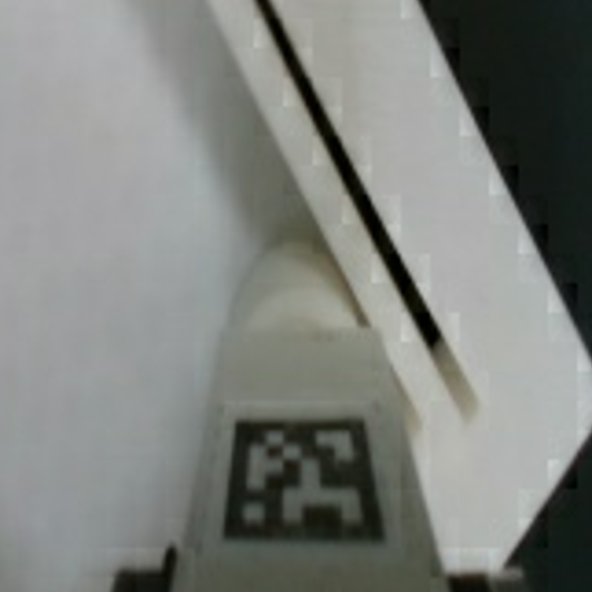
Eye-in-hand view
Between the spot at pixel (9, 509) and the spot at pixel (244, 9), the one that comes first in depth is the spot at pixel (244, 9).
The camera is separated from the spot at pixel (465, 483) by 0.13 m.
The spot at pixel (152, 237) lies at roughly 0.14 m from the camera.
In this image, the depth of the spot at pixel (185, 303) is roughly 0.15 m.
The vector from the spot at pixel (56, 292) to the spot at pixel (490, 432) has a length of 0.11 m.
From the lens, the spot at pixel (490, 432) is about 0.13 m away.
